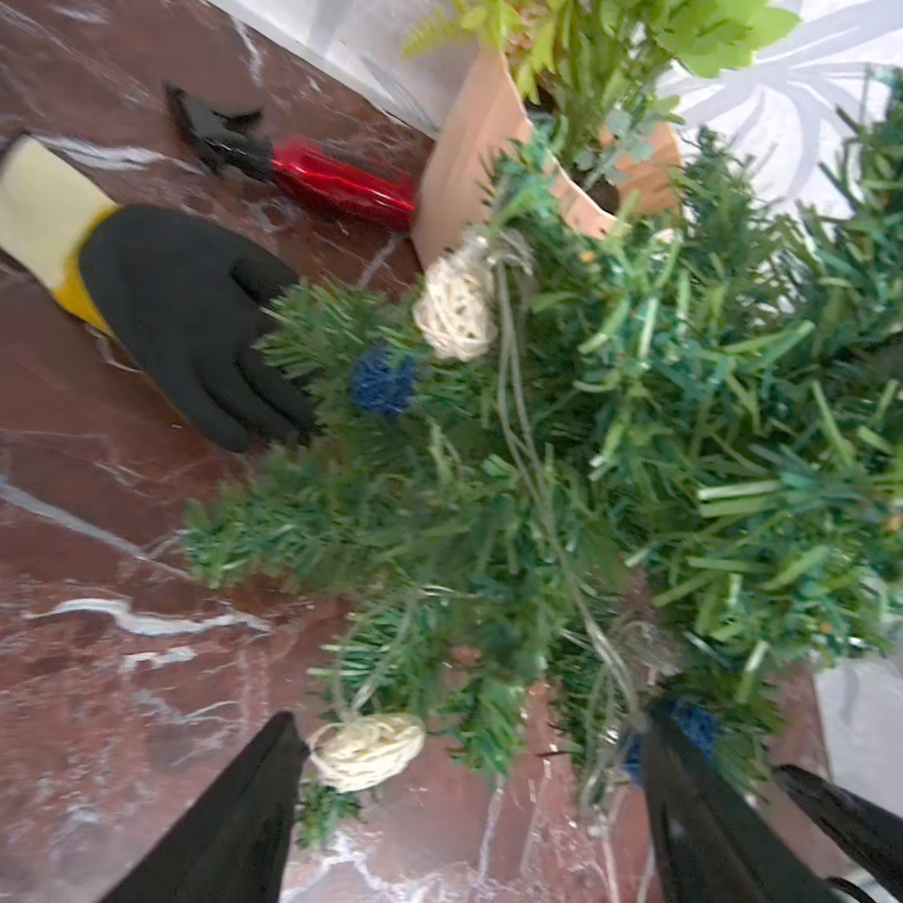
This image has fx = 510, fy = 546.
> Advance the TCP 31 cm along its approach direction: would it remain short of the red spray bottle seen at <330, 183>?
yep
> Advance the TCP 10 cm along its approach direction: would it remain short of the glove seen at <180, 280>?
yep
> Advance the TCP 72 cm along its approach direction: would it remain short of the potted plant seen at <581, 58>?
nope
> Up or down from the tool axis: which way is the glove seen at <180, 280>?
up
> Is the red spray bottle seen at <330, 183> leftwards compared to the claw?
yep
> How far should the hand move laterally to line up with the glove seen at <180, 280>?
left 7.4 in
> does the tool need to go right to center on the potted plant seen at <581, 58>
yep
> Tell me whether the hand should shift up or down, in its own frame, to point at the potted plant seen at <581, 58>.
up
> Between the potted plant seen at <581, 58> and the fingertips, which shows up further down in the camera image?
the fingertips
